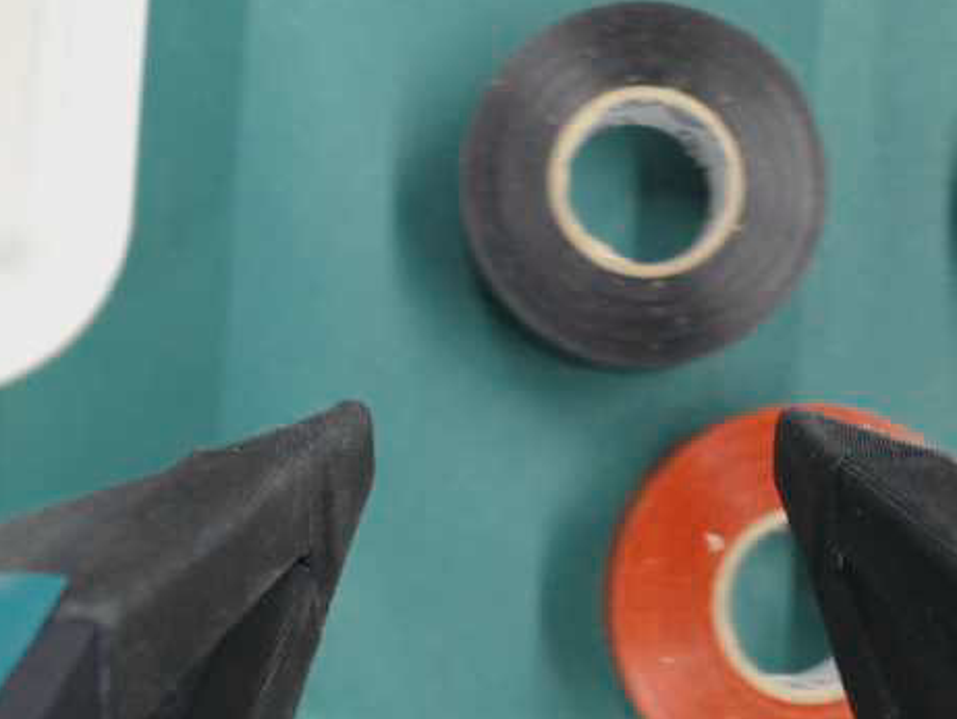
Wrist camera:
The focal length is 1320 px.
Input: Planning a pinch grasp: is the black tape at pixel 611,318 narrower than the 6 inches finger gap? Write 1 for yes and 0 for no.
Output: 1
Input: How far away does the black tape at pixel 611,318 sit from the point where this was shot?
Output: 24.5 centimetres
